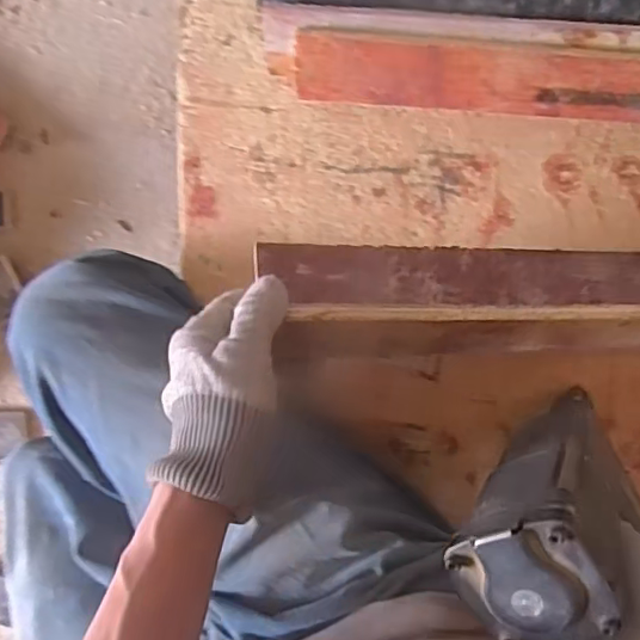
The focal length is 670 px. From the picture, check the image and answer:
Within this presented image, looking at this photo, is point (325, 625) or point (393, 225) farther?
point (393, 225)

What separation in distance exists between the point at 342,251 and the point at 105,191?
860mm

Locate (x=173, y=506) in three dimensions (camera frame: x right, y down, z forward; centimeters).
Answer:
(-7.4, 10.0, 35.7)

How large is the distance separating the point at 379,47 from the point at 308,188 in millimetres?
115

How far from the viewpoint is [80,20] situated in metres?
1.20

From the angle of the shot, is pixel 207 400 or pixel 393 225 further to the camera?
pixel 393 225

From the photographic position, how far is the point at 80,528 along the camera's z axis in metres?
0.59

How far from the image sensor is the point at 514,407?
53.9 cm

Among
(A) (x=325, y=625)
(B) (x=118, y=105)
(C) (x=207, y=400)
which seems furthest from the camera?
(B) (x=118, y=105)

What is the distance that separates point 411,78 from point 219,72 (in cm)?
15.0

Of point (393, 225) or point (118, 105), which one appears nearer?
point (393, 225)

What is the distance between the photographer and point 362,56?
0.50 m

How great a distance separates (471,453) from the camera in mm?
537

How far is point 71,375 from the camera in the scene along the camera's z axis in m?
0.50

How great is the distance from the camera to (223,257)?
0.56 meters

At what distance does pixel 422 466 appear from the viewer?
53.9 cm

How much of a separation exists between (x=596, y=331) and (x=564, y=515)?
7.79 inches

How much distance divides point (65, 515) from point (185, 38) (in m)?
0.41

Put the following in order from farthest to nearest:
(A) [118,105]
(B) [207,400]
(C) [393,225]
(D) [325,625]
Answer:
1. (A) [118,105]
2. (C) [393,225]
3. (D) [325,625]
4. (B) [207,400]

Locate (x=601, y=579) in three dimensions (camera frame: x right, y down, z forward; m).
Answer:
(0.139, 0.128, 0.305)

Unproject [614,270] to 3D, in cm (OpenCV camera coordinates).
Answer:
(21.9, -3.5, 47.5)

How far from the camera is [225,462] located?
369 millimetres

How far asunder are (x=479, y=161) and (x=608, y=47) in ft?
0.39
